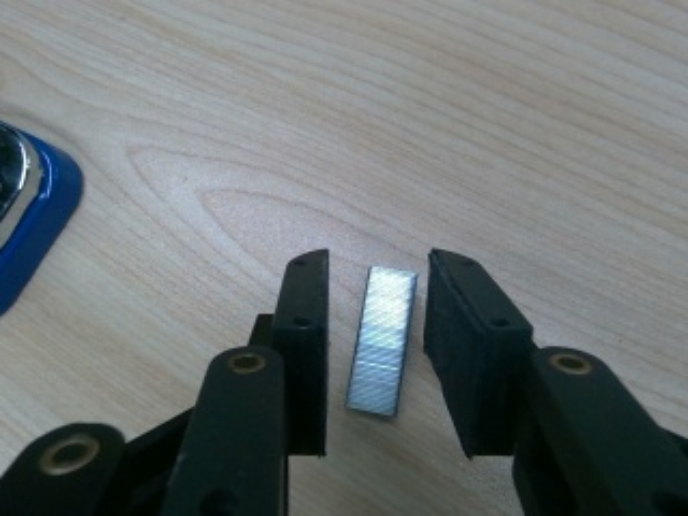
Seen from the camera, point [192, 67] lies at a depth of 149 millimeters.
Seen from the camera, point [102, 267] lies at a depth of 132 millimeters.
Seen from the camera, point [162, 168] lies at a depth of 140 millimeters.
Seen from the camera, point [188, 256] lies at a depth of 131 millimeters.
Seen from the camera, point [347, 22] lies at a depth of 151 millimeters.
